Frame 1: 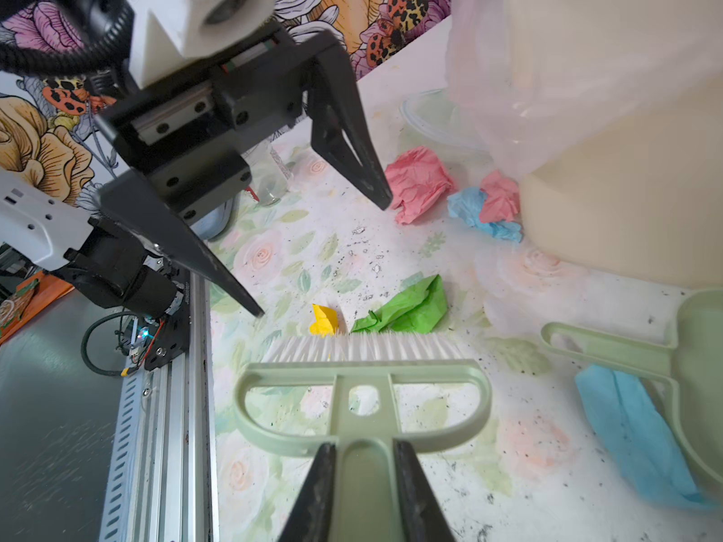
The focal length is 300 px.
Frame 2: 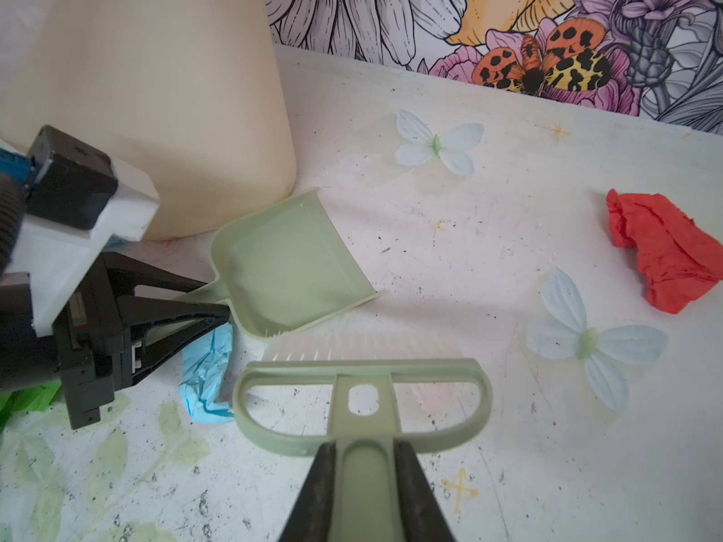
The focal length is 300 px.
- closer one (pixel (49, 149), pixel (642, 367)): pixel (49, 149)
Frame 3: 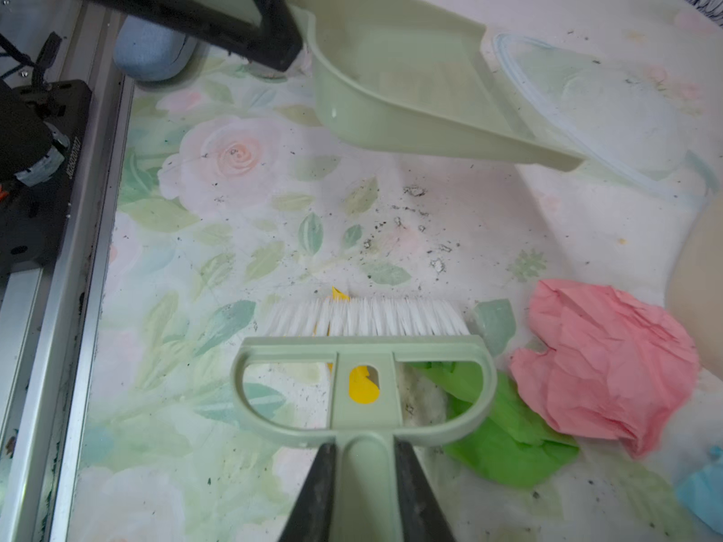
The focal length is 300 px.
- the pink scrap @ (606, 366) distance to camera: 17.3 cm
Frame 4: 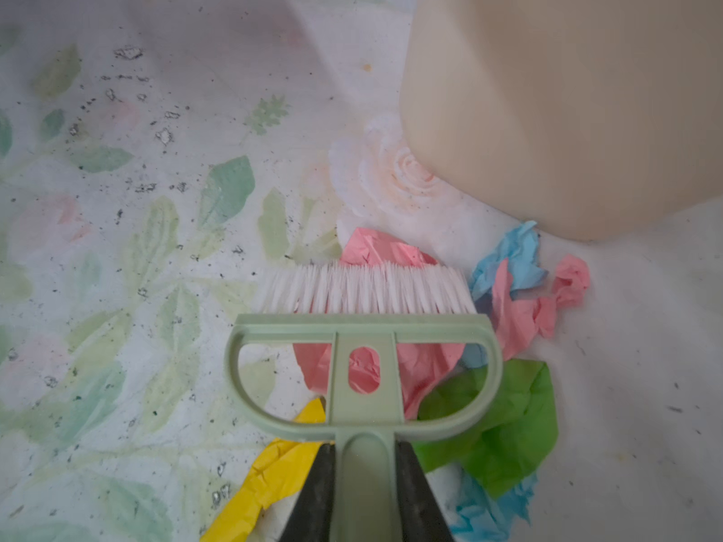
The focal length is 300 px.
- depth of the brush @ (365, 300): 13.5 cm
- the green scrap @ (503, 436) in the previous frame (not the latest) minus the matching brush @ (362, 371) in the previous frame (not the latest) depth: 5.2 cm
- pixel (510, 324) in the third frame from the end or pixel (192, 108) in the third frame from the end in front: pixel (192, 108) in the third frame from the end
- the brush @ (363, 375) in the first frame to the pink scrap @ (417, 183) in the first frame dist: 28.1 cm
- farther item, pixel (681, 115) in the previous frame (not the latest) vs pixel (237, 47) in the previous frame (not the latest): pixel (681, 115) in the previous frame (not the latest)
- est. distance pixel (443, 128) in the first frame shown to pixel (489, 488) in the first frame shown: 41.4 cm
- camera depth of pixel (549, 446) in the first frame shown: 20.9 cm
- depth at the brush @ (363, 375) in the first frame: 13.4 cm
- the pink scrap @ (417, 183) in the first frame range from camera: 36.8 cm
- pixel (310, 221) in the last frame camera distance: 20.0 cm
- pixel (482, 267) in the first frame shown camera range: 30.5 cm
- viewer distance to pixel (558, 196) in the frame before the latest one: 26.2 cm
